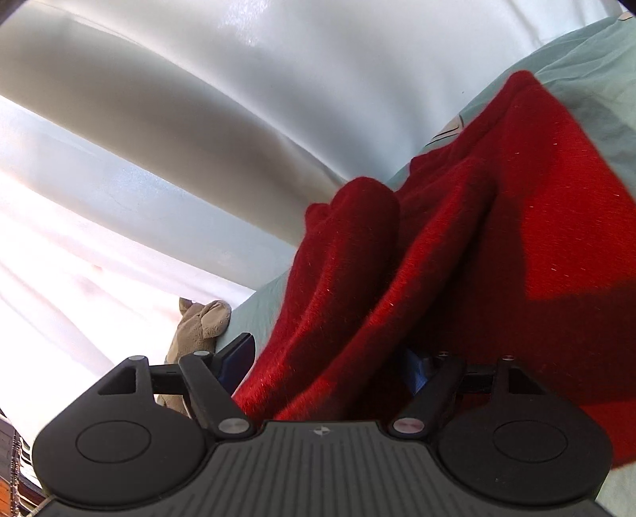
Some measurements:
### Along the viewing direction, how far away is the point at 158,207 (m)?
Looks like 0.438 m.

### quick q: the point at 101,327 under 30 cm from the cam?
Nope.

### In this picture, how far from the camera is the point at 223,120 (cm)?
Close to 33.7 cm.

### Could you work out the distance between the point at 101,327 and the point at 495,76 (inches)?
That's roughly 39.9 in.

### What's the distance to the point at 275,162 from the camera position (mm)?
390 mm or so.

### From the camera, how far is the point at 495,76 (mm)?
Estimated at 258 mm.

